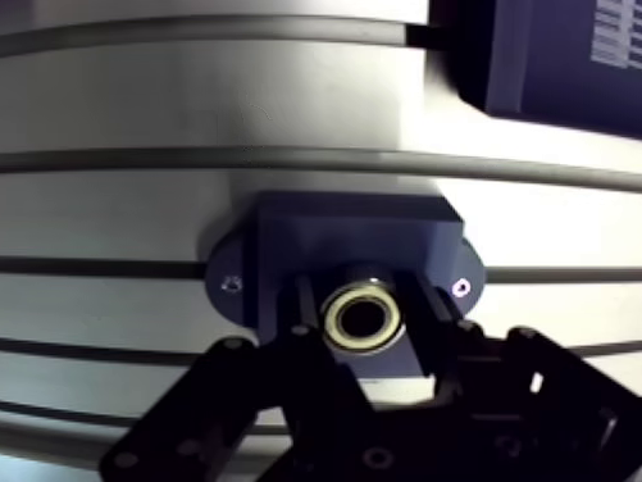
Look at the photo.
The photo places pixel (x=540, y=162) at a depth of 19.2 cm.
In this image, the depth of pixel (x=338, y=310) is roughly 17.6 cm.
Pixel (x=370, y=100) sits 17.7 cm from the camera.
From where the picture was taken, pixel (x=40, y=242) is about 19.2 cm away.
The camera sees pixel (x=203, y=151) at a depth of 18.8 cm.
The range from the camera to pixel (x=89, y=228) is 19.1 cm.
